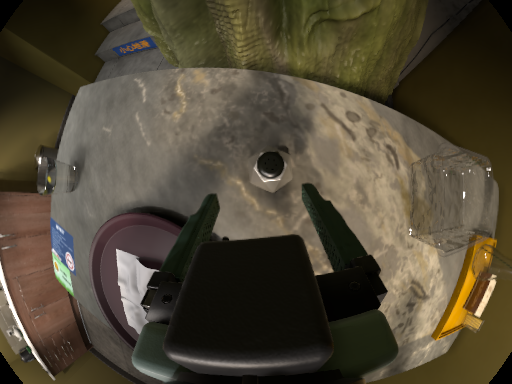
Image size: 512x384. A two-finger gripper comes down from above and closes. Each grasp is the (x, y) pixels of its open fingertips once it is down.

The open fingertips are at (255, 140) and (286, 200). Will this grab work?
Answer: Yes

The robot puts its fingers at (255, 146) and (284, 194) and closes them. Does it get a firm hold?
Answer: Yes

